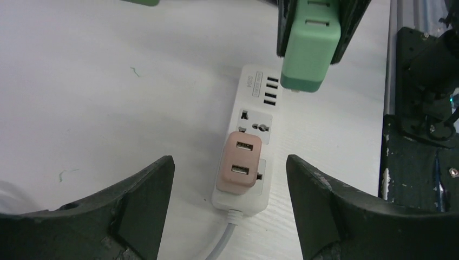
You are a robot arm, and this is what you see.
### For a vector drawn from the green socket strip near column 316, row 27 to the plug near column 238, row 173 in image coordinates, does its horizontal component point left or right? Answer in JSON.
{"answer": "left"}

### If this photo were rotated 90 degrees counterclockwise, would the plug end up above or below the green socket strip? Answer in JSON.
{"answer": "below"}

